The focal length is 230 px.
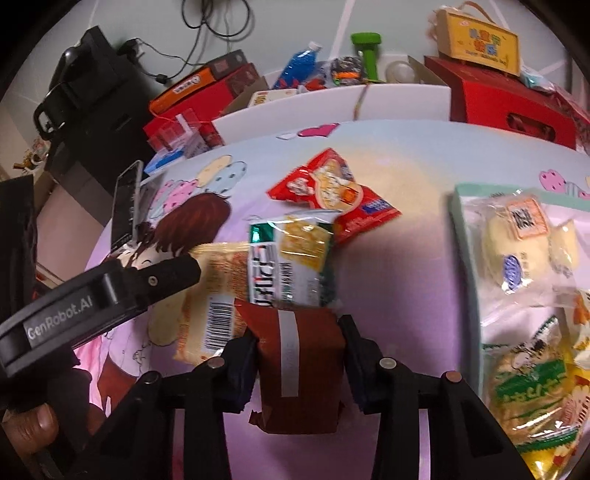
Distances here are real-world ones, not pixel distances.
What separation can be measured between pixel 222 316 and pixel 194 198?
198 mm

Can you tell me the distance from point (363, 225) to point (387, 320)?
0.230ft

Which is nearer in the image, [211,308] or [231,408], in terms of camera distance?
[231,408]

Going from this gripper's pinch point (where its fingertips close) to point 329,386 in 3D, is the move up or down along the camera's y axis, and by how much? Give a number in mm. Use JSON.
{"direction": "down", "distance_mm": 23}

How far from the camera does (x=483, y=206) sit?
0.401ft

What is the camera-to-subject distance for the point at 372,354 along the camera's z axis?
0.277 feet

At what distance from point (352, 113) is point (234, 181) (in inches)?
8.06

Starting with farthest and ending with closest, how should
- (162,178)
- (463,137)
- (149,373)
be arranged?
(162,178) > (463,137) > (149,373)

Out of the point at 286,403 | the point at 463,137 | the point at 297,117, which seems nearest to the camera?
the point at 286,403

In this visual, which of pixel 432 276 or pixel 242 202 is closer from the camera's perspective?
pixel 432 276

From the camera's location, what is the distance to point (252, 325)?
10.1cm

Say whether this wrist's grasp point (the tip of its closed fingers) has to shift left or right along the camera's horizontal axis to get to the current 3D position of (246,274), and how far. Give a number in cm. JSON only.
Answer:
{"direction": "left", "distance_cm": 3.5}

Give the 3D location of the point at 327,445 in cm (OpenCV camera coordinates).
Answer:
(1.7, 11.0, 10.1)

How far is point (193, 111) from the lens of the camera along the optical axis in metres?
0.42

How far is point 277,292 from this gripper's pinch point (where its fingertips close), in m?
0.02

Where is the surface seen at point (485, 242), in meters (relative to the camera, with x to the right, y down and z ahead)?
(0.120, -0.012, 0.110)

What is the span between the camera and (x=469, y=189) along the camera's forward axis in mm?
130

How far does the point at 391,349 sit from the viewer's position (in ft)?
0.40

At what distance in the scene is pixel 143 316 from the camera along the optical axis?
0.19m

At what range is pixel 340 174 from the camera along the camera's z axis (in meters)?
0.16

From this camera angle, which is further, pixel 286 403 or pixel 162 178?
pixel 162 178

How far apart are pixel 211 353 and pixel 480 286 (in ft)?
0.58

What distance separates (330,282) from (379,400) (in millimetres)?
80

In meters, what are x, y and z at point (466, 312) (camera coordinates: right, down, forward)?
(0.109, 0.033, 0.115)

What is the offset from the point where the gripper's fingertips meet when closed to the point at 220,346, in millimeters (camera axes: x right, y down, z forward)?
(-51, 17, 1)

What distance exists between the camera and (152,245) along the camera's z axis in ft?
0.80

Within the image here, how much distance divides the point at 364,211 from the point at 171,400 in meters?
0.16
